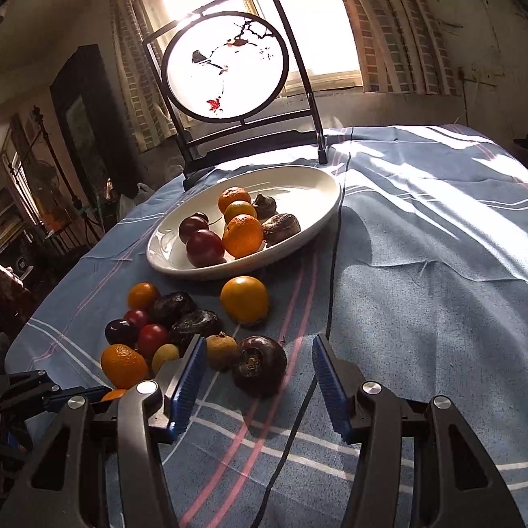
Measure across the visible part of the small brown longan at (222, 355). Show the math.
Actual size ≈ 2.8 cm
Opposite edges: (221, 332), (224, 371)
Size in the image = √((224 - 221)² + (371 - 332)²) = 39 px
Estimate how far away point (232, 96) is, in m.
0.469
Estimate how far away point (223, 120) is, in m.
0.509
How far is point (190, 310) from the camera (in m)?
0.212
